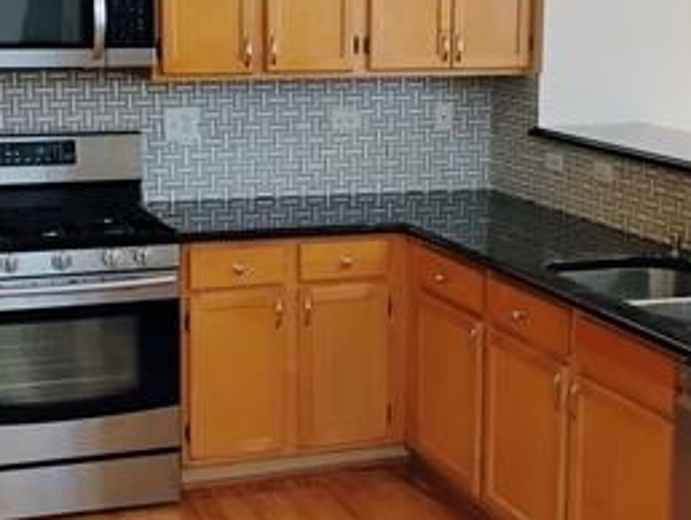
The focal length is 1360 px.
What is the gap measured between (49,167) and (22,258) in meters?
0.64

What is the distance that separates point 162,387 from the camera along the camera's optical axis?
436 cm

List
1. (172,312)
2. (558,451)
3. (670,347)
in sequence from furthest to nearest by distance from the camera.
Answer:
(172,312), (558,451), (670,347)

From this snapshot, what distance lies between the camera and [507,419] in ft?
12.9

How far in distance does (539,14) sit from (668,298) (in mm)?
1338

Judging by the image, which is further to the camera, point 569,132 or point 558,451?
point 569,132

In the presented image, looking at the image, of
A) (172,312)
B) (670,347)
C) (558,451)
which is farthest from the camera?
(172,312)

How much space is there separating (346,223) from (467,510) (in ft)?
3.27

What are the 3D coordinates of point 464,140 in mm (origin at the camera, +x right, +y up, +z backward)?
(456, 458, -5220)

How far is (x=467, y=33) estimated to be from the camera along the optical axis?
4745 millimetres

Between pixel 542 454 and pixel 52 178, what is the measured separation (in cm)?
196

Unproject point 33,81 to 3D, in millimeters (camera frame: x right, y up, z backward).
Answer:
(-1066, 609, -4610)

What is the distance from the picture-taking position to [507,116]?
5085 millimetres

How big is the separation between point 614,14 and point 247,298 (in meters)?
1.67

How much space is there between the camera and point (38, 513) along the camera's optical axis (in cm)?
425

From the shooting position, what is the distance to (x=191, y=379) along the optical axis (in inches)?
174

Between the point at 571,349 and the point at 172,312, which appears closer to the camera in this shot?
the point at 571,349

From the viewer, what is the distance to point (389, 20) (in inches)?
183

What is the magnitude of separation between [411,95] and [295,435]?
1377 mm

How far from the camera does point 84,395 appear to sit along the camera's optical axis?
14.1 ft

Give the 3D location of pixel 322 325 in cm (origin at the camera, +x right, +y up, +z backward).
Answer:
(-8, -21, -454)

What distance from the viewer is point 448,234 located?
4.33 m

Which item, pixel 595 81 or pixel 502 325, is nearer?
pixel 502 325
